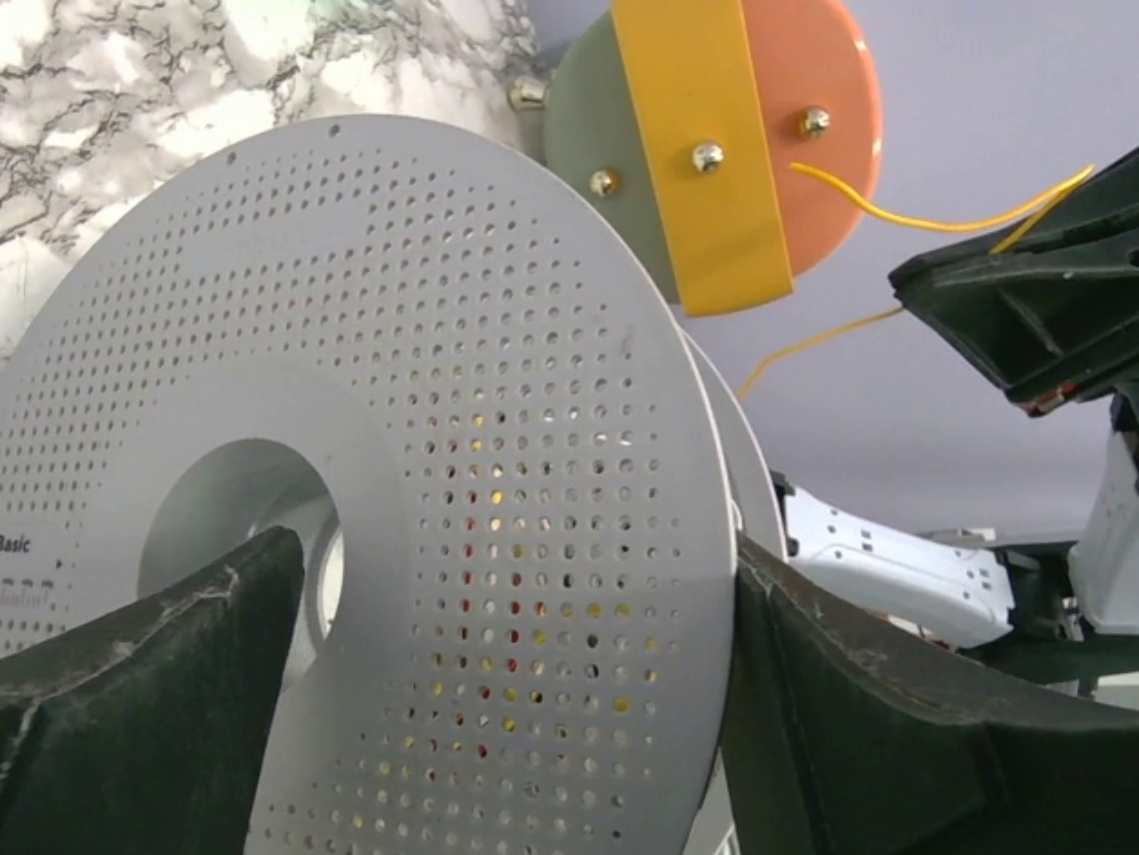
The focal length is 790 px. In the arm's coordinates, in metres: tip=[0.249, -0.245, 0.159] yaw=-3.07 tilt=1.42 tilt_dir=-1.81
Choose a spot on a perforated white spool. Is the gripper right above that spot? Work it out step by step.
Perforated white spool: pixel (367, 307)
Going straight down, the gripper lands at: (0, 601)
Error right in the picture ~ -0.021 m (measured in the arm's xy plane; from this camera angle, the point appears right of the landing spot)
Error up in the picture ~ 0.046 m
Picture right, in the arm's axes = (cos(yaw), sin(yaw)) = (cos(-3.07), sin(-3.07)) = (-0.997, -0.072)
Picture up, in the arm's axes = (-sin(yaw), cos(yaw)) = (0.072, -0.997)
Move = error right * picture right + error up * picture up = -0.021 * (-0.997, -0.072) + 0.046 * (0.072, -0.997) = (0.024, -0.044) m
New position = tip + move = (0.249, -0.245) + (0.024, -0.044) = (0.273, -0.289) m
Distance to move = sqrt(0.024**2 + (-0.044)**2) = 0.050 m
Lined up (within 0.02 m)? 0.050 >= 0.02, so no
